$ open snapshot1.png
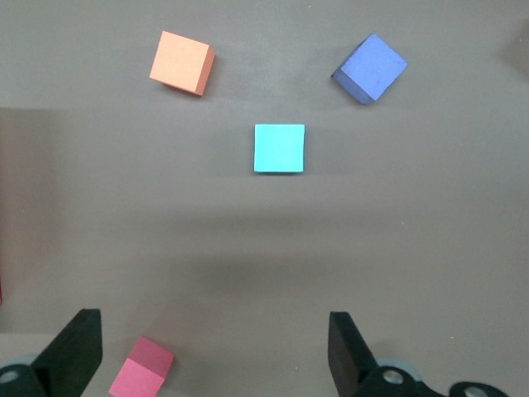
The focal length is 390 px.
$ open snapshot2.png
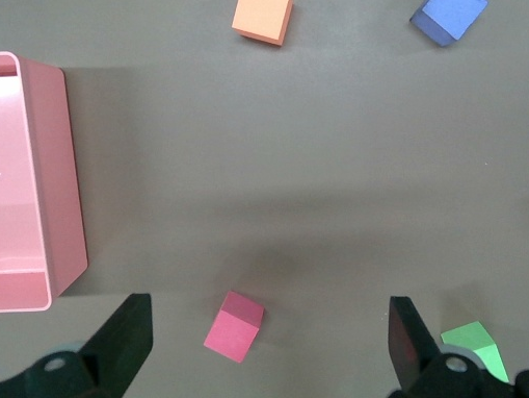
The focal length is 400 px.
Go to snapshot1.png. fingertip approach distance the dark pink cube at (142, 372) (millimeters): 328
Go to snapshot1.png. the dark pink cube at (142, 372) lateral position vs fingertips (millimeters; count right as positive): -121
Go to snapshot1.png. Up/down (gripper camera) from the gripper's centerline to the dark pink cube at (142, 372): down
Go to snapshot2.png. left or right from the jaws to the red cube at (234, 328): left
